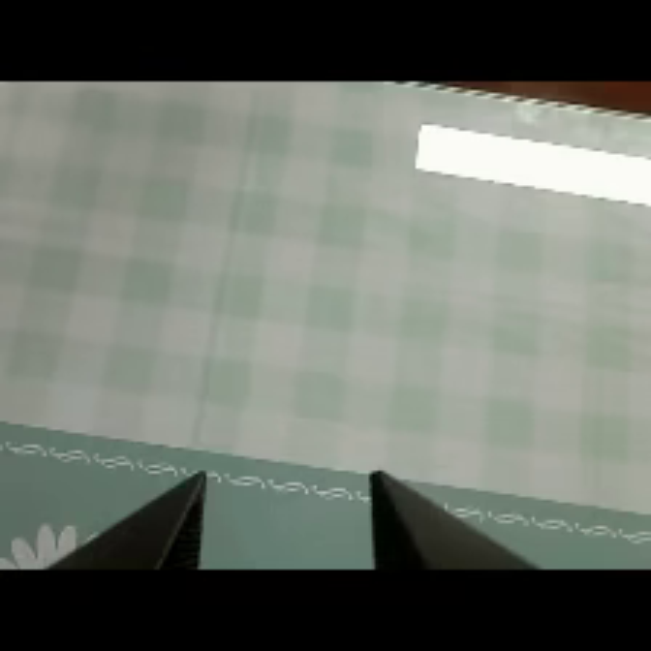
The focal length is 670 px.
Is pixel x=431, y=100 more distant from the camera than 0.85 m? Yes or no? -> no
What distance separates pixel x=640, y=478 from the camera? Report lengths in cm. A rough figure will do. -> 54 cm
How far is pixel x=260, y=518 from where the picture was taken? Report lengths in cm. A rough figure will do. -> 53 cm
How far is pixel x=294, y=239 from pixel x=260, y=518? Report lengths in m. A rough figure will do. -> 0.24 m
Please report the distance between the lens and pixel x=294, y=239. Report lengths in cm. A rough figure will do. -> 59 cm
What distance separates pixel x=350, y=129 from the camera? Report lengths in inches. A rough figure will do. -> 25 in
